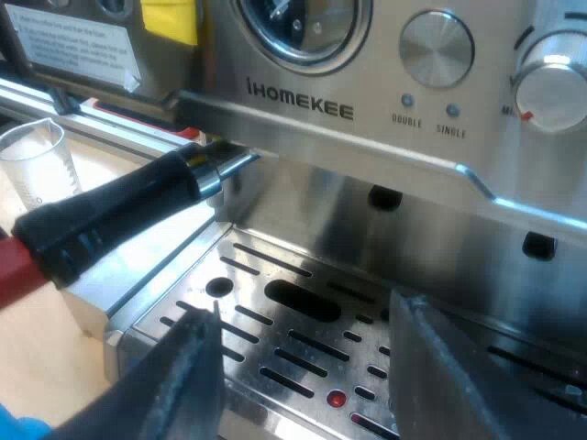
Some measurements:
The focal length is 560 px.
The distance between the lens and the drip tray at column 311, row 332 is thirty-five centimetres.
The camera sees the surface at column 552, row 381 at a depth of thirty-one centimetres.
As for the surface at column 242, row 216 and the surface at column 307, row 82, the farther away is the surface at column 242, row 216.
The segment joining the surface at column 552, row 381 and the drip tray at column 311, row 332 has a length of fourteen centimetres.
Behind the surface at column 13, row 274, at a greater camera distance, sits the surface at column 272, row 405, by nine centimetres.
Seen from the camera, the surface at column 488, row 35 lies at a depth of fourteen centimetres.
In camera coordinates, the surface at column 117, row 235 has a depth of twenty-five centimetres.
